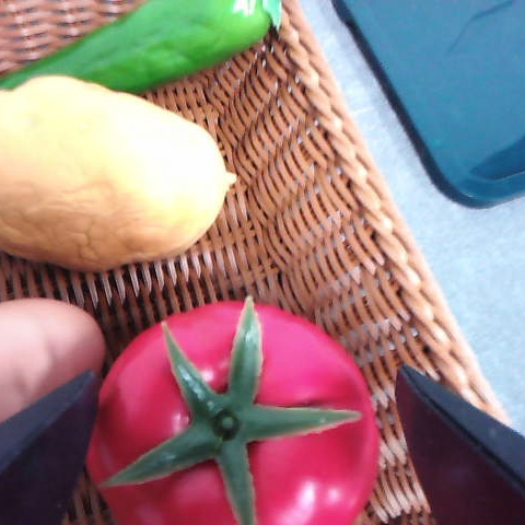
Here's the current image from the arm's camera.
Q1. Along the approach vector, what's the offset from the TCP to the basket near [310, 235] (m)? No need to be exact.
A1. 0.08 m

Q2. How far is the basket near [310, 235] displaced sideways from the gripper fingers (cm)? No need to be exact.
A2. right by 2 cm

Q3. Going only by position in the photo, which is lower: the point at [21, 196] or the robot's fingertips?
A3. the robot's fingertips

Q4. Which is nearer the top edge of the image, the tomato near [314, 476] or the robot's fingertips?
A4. the robot's fingertips

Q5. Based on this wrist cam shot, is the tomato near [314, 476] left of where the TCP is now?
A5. nope

